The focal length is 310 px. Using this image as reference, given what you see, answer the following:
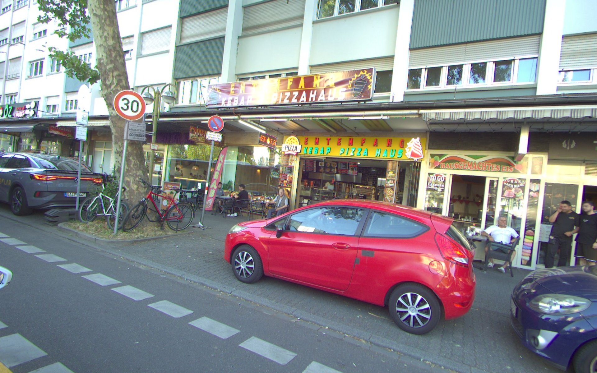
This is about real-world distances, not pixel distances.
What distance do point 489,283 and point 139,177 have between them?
7.88 metres

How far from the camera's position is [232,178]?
13.2 metres

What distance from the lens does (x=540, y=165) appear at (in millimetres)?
7672

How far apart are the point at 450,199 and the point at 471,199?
538 centimetres

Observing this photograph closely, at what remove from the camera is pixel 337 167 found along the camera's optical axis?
1388 centimetres

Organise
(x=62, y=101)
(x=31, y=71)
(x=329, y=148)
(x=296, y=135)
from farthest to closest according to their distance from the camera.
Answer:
(x=31, y=71), (x=62, y=101), (x=296, y=135), (x=329, y=148)

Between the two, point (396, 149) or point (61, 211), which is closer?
point (61, 211)

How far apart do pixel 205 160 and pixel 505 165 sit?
18.6 meters

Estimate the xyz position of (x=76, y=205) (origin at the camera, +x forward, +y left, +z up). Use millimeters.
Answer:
(7704, 5607, -267)

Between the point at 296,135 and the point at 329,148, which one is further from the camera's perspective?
the point at 296,135

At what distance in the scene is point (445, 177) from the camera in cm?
874

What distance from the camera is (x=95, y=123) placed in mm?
14083

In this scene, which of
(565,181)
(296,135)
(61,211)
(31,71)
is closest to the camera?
(61,211)

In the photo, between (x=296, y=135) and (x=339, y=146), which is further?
(x=296, y=135)

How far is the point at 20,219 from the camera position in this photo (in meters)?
7.66

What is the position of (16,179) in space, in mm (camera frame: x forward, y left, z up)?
(7857, 7266, 368)

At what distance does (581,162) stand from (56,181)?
13.5 metres

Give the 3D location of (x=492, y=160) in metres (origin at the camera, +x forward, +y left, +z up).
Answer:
(8.22, -5.15, 0.88)

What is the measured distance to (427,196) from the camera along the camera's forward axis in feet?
29.6

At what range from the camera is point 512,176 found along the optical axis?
8.00 m

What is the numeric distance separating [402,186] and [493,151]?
6863 millimetres

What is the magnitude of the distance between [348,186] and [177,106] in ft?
29.8

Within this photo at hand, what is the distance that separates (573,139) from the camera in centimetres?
740
